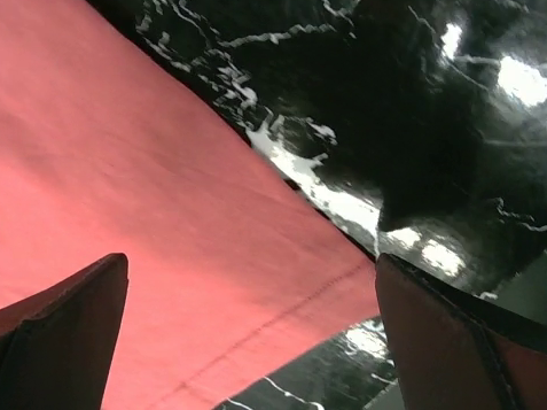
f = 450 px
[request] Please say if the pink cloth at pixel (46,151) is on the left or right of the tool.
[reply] Should be left.
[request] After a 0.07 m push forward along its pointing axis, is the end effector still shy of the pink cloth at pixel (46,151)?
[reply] No.
